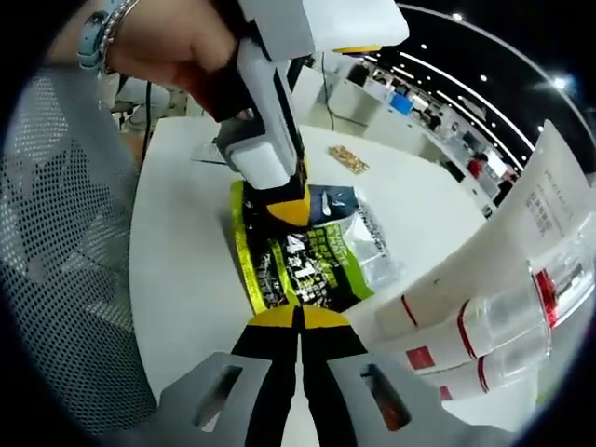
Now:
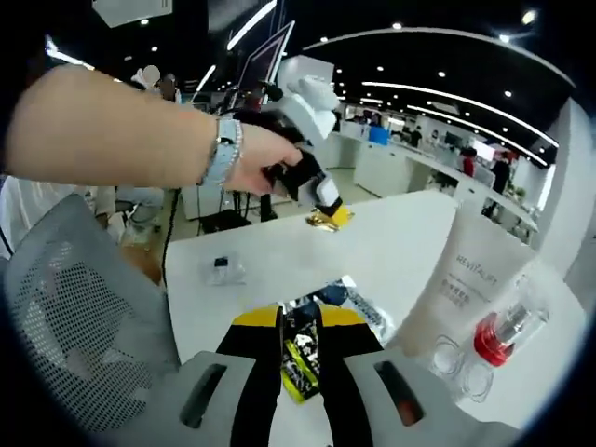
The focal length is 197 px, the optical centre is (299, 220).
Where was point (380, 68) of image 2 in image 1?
[424, 46]
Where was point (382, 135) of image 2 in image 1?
[405, 105]
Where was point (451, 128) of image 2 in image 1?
[472, 130]
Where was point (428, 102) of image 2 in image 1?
[459, 97]
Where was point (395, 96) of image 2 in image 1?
[428, 77]
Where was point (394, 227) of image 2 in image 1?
[409, 178]
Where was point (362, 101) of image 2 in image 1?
[394, 69]
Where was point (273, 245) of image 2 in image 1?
hidden
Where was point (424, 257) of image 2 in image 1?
[435, 217]
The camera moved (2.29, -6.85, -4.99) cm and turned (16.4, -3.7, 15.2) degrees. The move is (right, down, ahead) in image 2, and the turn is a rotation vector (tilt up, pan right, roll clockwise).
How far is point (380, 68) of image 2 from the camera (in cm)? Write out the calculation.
Same point in image 1: (424, 46)
Lens distortion: too large to triangulate
Depth ≈ 331.8 cm
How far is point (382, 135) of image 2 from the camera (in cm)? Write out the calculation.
Same point in image 1: (405, 105)
Lens distortion: too large to triangulate
Depth ≈ 258.9 cm
